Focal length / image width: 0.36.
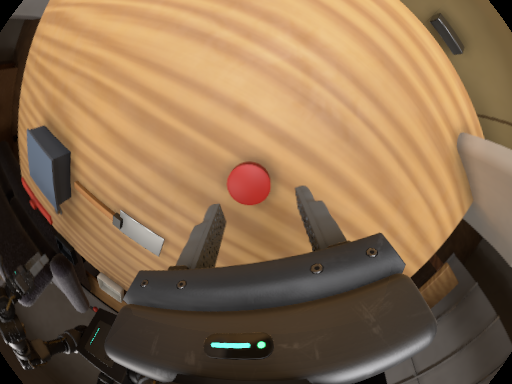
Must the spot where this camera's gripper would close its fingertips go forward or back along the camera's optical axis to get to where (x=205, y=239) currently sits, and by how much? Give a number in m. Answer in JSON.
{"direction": "back", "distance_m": 0.044}

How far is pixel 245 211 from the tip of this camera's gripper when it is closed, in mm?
93

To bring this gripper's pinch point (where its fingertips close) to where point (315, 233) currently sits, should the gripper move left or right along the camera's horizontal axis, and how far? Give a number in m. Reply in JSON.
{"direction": "right", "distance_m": 0.028}

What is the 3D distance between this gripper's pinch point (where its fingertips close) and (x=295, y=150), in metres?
0.090

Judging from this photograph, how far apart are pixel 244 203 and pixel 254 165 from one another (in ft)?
0.162

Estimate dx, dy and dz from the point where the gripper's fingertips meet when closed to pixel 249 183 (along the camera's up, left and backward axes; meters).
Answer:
(0.021, 0.010, -0.057)

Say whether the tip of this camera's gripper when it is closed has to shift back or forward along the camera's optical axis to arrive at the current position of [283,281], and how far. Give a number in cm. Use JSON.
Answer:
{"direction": "back", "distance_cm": 9.9}

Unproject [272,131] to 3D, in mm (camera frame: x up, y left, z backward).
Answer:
(68, -19, -197)

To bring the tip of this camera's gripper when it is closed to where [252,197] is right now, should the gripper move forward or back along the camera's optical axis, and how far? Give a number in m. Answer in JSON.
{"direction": "forward", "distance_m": 0.064}

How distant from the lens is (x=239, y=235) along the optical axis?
0.261 m

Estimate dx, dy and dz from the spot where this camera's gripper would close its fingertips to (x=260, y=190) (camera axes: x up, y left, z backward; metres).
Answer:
(0.013, -0.003, -0.059)

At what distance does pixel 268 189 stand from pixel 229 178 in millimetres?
47

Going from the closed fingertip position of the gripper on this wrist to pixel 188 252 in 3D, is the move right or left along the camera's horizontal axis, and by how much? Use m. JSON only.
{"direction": "left", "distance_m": 0.042}

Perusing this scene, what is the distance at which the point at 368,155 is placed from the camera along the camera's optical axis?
0.648ft

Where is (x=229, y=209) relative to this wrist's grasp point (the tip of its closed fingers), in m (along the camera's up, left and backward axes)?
(-0.012, 0.038, -0.091)

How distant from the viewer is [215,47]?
157 millimetres

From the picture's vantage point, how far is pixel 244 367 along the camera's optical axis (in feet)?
0.096

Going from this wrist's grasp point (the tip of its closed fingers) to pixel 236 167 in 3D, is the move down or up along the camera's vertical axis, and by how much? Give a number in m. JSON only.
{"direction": "up", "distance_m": 0.039}

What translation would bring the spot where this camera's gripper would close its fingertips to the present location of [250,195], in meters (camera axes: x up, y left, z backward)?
(0.007, 0.009, -0.063)

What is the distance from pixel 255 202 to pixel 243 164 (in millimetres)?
48
